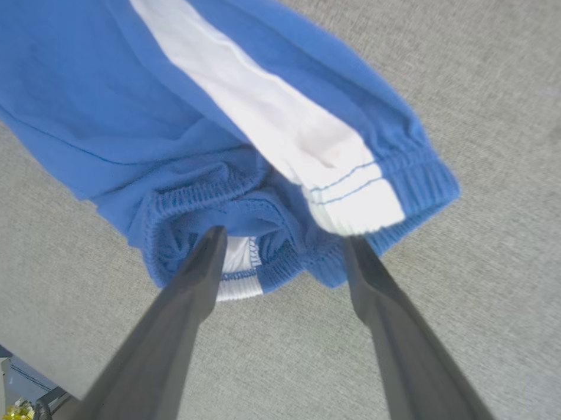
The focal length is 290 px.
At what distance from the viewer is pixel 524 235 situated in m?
0.139

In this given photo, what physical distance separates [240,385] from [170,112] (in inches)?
6.25

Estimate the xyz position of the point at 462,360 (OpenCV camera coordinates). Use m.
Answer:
(0.093, 0.077, 0.149)

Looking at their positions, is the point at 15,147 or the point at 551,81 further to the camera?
the point at 15,147

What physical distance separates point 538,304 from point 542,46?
123 millimetres

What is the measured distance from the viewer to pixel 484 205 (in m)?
0.140

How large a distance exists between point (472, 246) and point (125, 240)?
18.5cm

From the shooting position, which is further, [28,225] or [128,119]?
[28,225]

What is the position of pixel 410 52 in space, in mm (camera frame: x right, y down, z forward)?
(62, -75, 138)

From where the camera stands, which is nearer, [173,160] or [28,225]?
[173,160]

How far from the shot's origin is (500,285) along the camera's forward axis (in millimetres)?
143

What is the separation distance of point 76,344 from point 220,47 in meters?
0.213

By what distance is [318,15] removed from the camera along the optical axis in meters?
0.141

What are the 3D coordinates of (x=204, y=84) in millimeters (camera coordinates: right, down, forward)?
(-31, -51, 118)

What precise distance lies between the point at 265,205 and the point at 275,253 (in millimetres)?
33

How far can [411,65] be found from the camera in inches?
5.44

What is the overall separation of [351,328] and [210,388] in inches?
3.79

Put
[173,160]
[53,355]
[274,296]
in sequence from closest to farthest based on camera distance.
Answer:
[173,160], [274,296], [53,355]

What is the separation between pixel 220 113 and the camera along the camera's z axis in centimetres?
11.7

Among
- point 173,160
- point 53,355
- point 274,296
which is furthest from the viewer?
point 53,355

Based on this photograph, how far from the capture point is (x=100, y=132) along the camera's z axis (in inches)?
5.38

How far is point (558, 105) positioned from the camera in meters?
0.133

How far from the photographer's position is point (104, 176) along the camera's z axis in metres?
0.132
